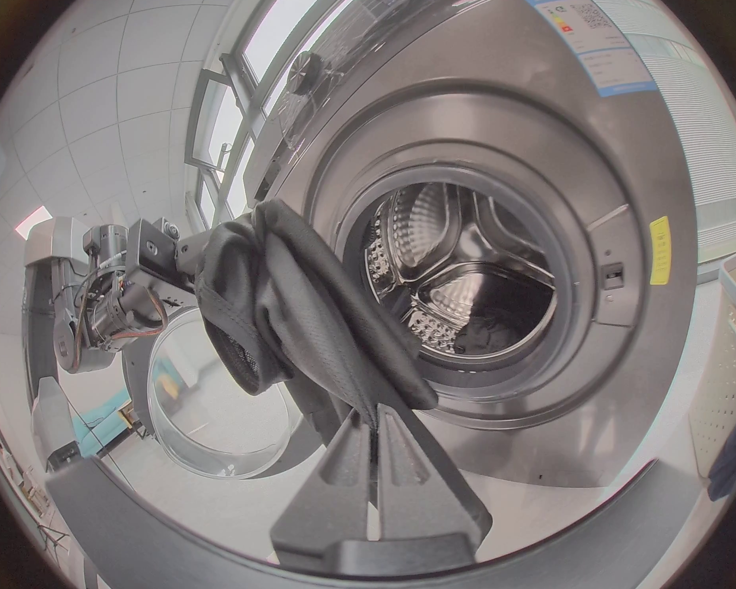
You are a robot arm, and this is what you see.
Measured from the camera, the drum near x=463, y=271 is 0.480 meters away.
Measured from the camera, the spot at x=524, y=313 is 0.371 meters away.
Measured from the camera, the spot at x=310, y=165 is 0.241 meters away.
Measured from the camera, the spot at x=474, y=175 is 0.145 meters away.
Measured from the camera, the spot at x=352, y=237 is 0.285 meters away.
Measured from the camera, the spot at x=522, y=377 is 0.198 meters away.
